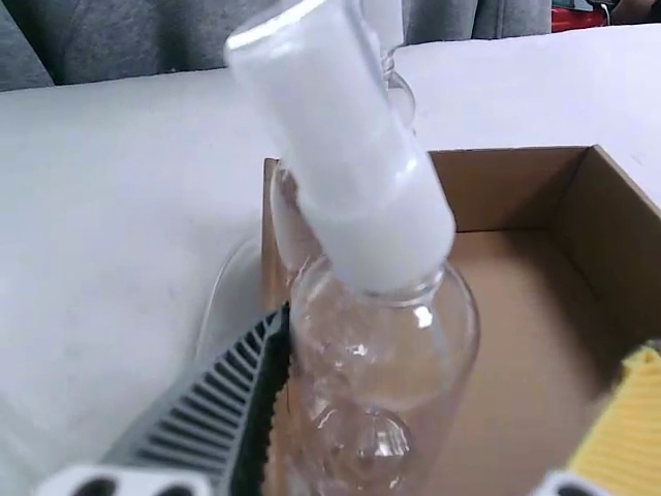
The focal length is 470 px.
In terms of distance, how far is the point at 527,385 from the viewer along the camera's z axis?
0.205 metres

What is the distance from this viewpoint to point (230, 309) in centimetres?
23.8

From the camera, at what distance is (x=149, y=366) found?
211mm

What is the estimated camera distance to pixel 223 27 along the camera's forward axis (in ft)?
1.208

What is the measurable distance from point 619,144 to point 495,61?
0.531 feet

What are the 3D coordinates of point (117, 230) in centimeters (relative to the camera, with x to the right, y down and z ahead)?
(-12.9, -1.1, 28.0)

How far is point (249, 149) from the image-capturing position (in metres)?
0.364

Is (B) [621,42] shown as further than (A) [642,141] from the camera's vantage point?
Yes

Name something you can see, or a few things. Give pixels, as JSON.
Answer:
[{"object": "tilted capped bottle", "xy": [377, 362]}]

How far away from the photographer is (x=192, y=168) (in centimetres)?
33.7

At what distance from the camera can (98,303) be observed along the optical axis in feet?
0.780

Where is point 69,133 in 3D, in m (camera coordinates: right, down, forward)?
(-0.203, -0.089, 0.361)

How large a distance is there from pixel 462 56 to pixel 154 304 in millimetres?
394

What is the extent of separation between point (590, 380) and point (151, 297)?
0.214m

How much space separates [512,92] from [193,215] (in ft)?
1.035

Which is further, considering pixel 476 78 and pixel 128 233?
pixel 476 78

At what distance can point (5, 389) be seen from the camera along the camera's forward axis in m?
0.199

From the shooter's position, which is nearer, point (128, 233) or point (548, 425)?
point (548, 425)
